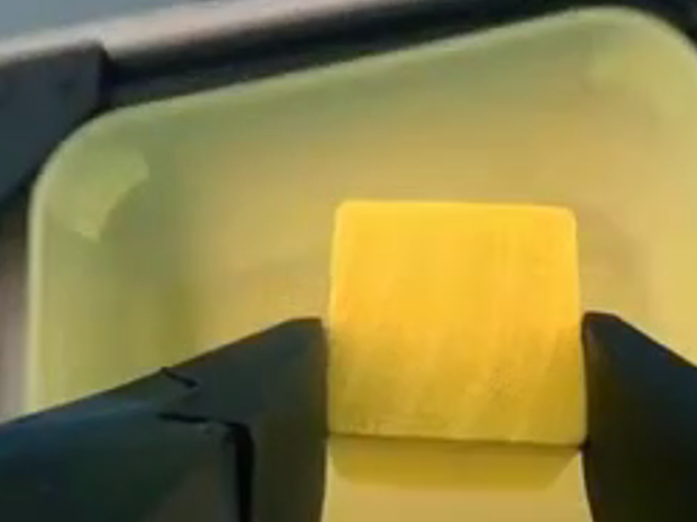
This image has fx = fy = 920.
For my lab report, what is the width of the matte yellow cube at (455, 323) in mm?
29mm.

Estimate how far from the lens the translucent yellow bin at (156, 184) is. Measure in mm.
196mm.

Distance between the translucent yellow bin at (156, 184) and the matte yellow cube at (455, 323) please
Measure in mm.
107mm.

